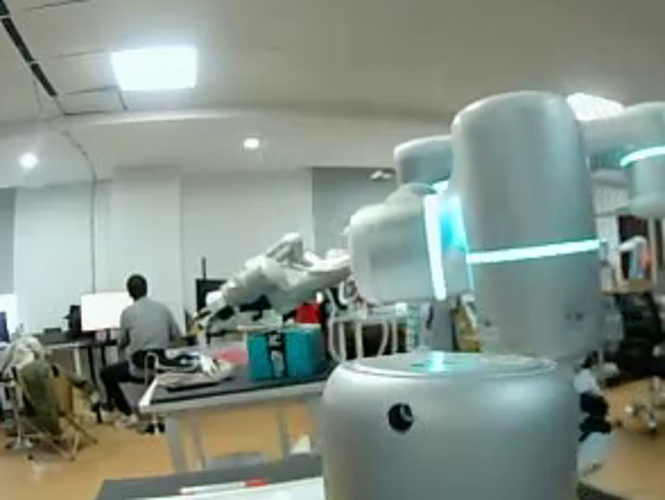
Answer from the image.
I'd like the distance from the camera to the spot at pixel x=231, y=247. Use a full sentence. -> Measured from the camera, the spot at pixel x=231, y=247 is 502.4 centimetres away.
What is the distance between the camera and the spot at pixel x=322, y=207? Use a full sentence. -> Measured from the camera, the spot at pixel x=322, y=207 is 521.3 centimetres away.
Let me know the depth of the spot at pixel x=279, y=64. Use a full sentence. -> From the lens, the spot at pixel x=279, y=64 is about 327.1 centimetres away.
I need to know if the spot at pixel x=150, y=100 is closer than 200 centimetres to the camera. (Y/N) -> N
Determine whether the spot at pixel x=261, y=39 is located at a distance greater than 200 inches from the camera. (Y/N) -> N
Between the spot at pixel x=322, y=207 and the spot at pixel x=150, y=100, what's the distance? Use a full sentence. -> The vector from the spot at pixel x=322, y=207 to the spot at pixel x=150, y=100 has a length of 225.9 centimetres.
